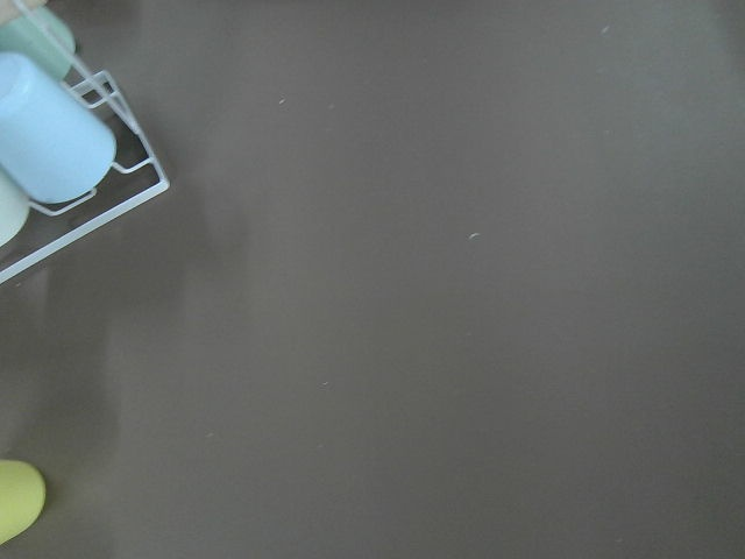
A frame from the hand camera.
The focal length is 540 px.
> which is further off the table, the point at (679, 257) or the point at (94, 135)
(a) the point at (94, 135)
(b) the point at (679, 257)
a
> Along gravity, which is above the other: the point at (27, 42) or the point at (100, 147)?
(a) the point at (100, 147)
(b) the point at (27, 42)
b
